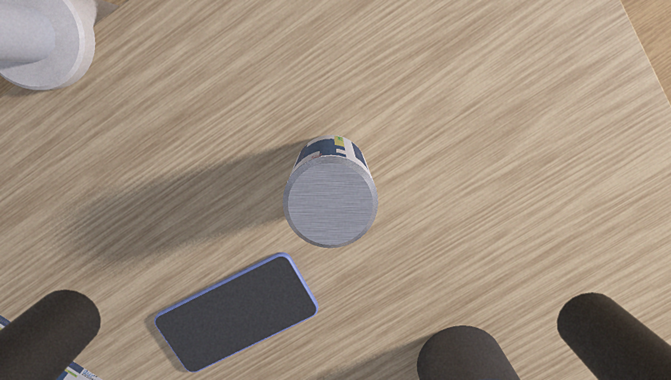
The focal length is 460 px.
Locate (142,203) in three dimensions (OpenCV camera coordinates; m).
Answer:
(-0.184, 0.012, 0.439)

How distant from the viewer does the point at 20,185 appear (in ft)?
1.423

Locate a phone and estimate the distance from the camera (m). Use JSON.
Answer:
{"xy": [236, 313], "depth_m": 0.458}

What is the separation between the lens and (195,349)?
1.535 ft

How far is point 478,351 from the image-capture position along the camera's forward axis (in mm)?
429

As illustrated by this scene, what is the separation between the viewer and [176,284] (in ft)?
1.507

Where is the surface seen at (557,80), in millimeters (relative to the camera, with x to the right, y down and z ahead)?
(200, -99, 414)

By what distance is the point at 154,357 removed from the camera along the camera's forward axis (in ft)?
1.572

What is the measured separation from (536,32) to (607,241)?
21.5cm

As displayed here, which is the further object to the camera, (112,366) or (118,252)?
(112,366)

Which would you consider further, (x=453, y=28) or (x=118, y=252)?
(x=118, y=252)

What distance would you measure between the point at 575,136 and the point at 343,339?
11.79 inches

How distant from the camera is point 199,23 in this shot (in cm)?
40.0

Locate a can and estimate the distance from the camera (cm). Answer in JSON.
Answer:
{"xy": [330, 193], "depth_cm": 31.2}

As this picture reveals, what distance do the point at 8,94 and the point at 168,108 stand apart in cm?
14.3

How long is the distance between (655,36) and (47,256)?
1232 mm

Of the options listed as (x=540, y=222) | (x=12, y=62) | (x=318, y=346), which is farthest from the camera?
(x=318, y=346)

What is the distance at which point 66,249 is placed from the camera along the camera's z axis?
1.475 ft

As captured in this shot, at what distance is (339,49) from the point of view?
0.406 m
